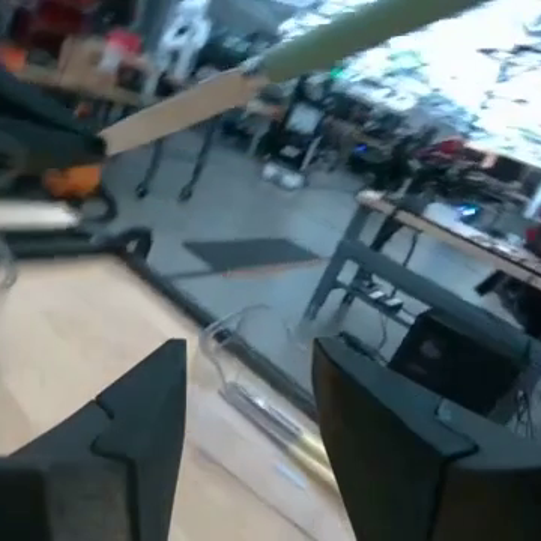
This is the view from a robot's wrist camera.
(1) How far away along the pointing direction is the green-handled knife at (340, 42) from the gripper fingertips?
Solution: I'd say 0.061 metres.
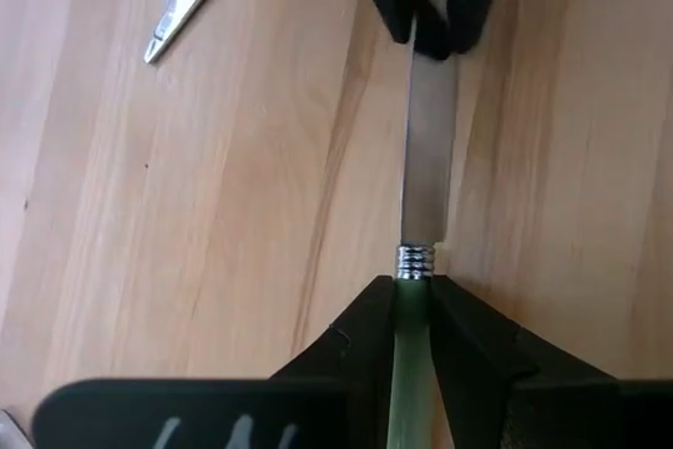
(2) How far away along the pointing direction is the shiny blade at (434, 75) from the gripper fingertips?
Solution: I'd say 0.023 metres.
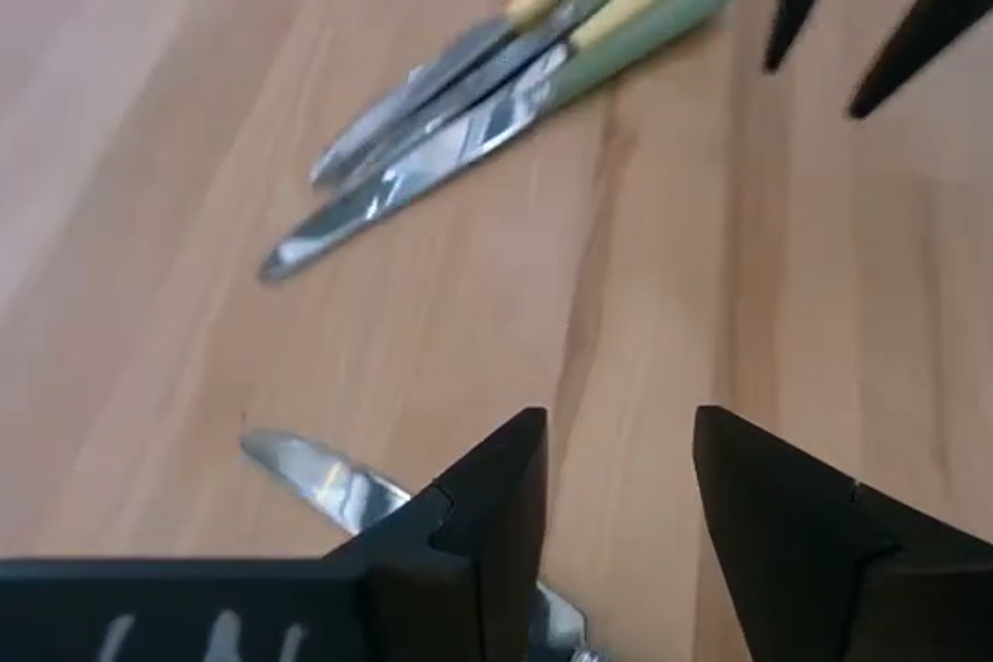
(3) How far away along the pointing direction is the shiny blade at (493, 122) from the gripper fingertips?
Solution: I'd say 0.148 metres.
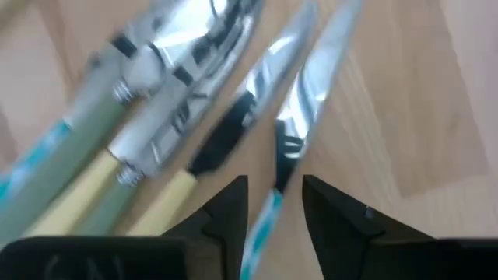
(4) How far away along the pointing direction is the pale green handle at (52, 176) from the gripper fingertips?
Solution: I'd say 0.015 metres.
